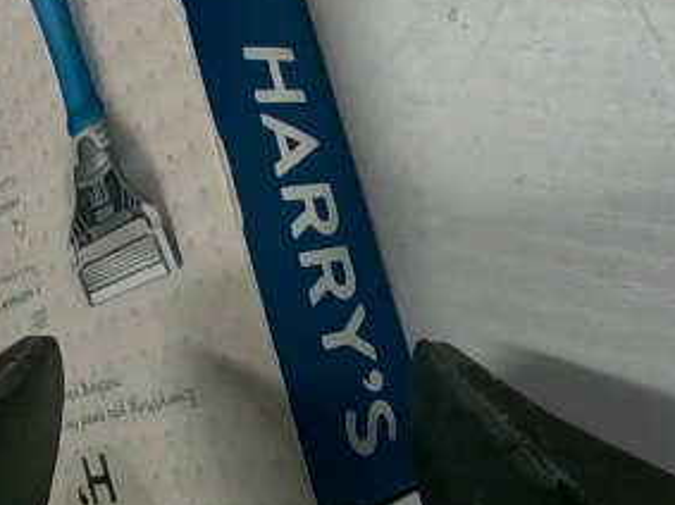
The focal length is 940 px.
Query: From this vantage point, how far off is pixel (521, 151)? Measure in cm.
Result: Looks like 15.6 cm.
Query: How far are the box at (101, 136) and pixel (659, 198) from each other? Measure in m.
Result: ~0.096 m
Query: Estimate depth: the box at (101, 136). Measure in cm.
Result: 17.1 cm, roughly.
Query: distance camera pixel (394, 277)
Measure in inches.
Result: Around 6.9 in.
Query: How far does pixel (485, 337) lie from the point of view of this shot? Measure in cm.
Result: About 16.4 cm.
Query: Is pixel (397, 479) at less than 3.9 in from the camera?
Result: no
